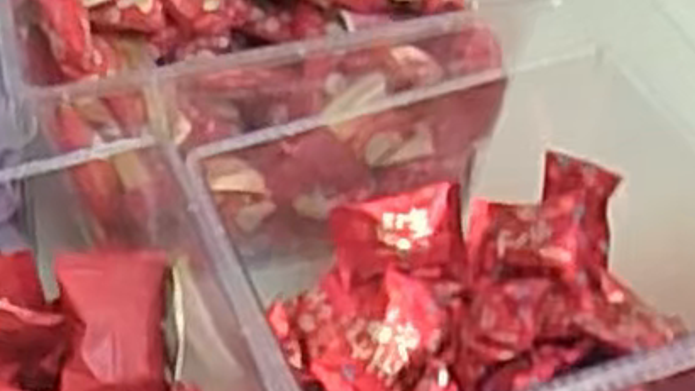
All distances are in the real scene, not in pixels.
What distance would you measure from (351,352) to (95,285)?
14.7cm

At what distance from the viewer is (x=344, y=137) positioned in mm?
692

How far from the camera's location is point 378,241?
0.695 m

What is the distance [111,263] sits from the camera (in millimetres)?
650

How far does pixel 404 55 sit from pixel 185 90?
0.532 ft

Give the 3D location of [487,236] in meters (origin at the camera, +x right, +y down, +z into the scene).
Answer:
(0.080, 0.023, 0.714)

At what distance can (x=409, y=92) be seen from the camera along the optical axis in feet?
2.154

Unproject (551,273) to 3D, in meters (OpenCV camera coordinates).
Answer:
(0.110, 0.042, 0.679)

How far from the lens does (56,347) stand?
644 millimetres

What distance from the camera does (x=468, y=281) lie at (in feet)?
2.309

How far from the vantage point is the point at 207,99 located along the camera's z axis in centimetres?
77.4

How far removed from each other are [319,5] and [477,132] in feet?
0.446

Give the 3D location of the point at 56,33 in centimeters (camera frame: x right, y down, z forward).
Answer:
(-18.4, -10.3, 75.1)

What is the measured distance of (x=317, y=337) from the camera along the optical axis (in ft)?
2.275

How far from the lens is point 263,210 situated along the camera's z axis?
723mm
